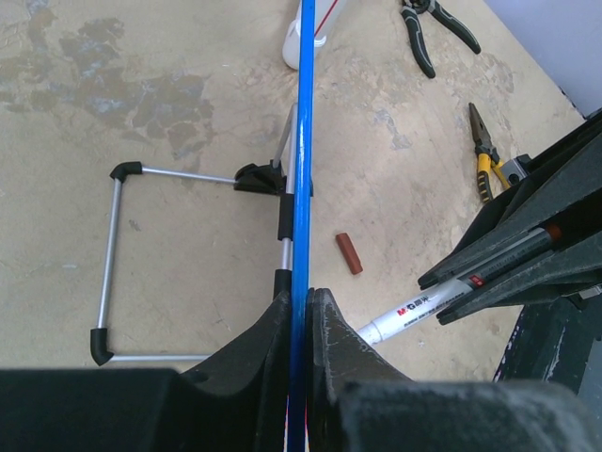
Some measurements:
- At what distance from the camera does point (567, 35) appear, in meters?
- Estimated at 0.633 meters.
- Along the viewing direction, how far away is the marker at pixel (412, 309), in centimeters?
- 16.6 centimeters, roughly.
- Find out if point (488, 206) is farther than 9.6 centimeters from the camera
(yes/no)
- Yes.
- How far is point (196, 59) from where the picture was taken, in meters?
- 0.398 meters, roughly.
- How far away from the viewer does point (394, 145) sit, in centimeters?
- Its depth is about 46.4 centimeters.
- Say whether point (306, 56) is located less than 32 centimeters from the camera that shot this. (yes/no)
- Yes.
